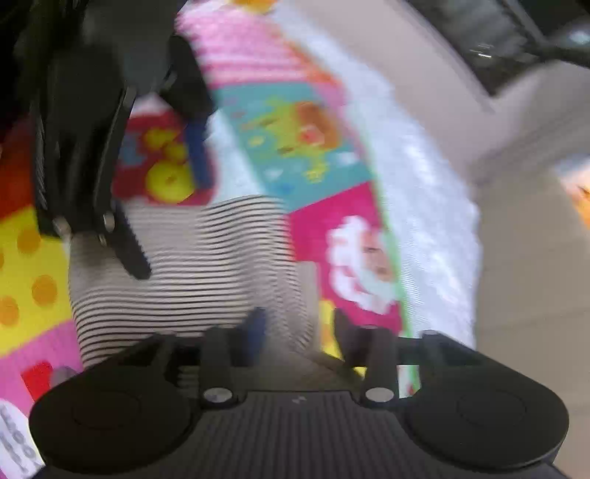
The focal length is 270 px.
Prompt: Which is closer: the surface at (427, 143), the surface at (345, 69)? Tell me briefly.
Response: The surface at (345, 69), by the look of it.

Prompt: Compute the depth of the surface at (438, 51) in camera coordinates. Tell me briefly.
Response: Approximately 1.046 metres.

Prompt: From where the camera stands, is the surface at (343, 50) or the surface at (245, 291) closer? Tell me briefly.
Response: The surface at (245, 291), it seems.

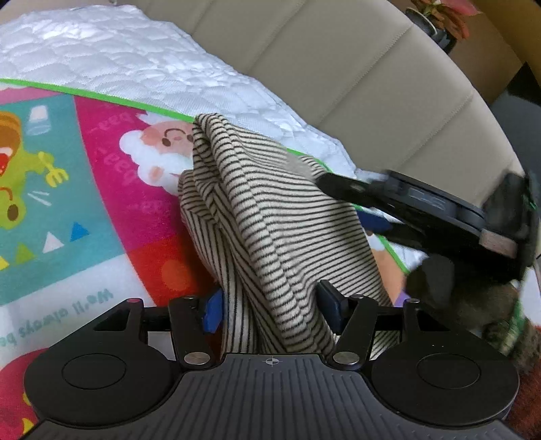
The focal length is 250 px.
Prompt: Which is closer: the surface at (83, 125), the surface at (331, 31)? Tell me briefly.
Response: The surface at (83, 125), by the look of it.

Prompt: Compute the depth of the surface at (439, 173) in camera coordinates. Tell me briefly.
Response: Approximately 0.439 metres.

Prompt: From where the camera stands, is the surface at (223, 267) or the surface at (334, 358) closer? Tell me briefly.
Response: The surface at (334, 358), it seems.

